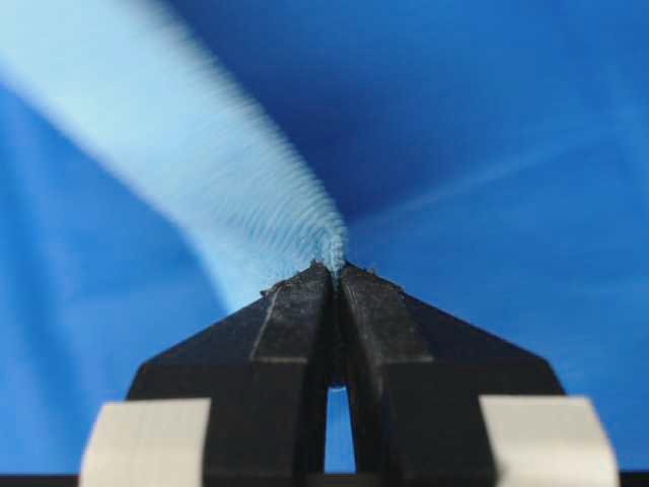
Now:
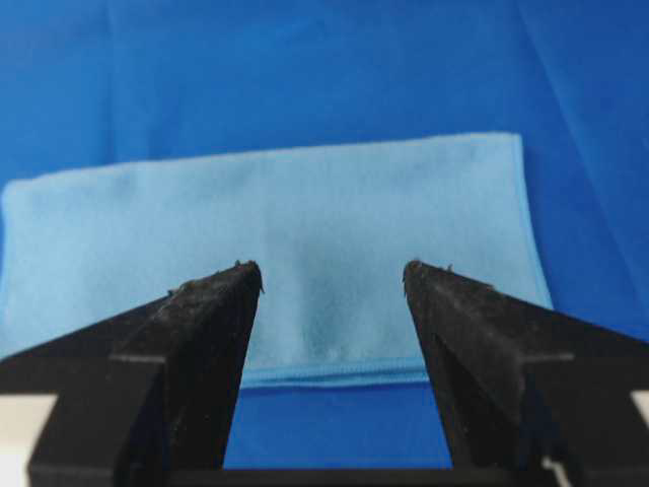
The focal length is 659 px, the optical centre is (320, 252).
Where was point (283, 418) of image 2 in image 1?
hidden
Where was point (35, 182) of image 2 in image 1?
out of view
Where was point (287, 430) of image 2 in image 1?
hidden
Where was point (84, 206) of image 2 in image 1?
out of view
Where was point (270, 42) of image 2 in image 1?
out of view
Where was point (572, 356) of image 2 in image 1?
on the gripper
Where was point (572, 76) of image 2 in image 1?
out of view
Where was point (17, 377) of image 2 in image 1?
on the gripper
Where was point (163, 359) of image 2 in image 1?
on the gripper
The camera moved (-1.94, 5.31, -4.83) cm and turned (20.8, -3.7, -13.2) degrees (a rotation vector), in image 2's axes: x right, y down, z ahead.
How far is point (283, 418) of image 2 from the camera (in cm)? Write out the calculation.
In image 1: hidden, so can't triangulate
Depth: about 31.3 cm
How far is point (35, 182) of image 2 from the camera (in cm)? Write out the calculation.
In image 1: out of view, so can't triangulate
Depth: about 36.3 cm
